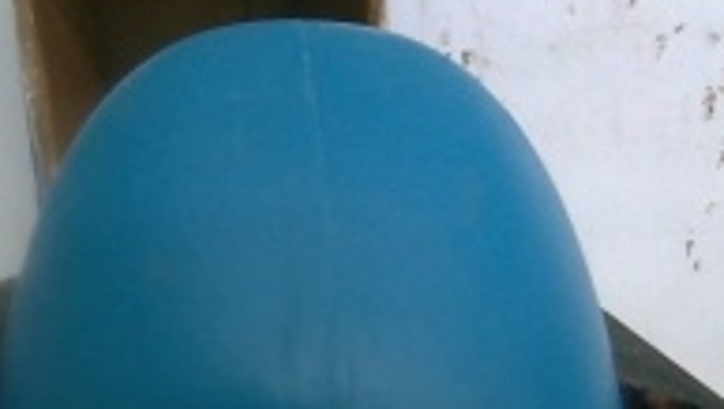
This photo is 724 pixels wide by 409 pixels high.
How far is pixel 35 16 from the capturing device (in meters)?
0.222

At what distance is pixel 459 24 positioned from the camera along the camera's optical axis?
41.0 centimetres

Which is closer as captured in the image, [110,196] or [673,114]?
[110,196]

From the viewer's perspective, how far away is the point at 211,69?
3.37 inches

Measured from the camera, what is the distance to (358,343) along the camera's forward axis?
6.8cm

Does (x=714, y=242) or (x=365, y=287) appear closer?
(x=365, y=287)

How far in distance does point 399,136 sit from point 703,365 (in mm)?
409

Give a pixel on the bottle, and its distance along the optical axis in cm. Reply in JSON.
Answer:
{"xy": [305, 373], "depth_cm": 6.6}

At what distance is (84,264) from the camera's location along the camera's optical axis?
0.238ft

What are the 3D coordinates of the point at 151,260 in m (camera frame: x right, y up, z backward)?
(-0.019, -0.005, -0.070)

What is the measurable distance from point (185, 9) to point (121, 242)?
32.8 cm

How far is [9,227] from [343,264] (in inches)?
14.06

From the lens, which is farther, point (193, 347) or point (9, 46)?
point (9, 46)

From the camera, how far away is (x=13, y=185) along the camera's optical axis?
1.254 feet

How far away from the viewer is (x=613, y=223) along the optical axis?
1.418 ft

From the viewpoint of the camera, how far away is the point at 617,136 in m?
0.428

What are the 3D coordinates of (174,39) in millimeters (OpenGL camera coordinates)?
(-89, 78, -384)

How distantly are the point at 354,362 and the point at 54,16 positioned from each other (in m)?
0.223
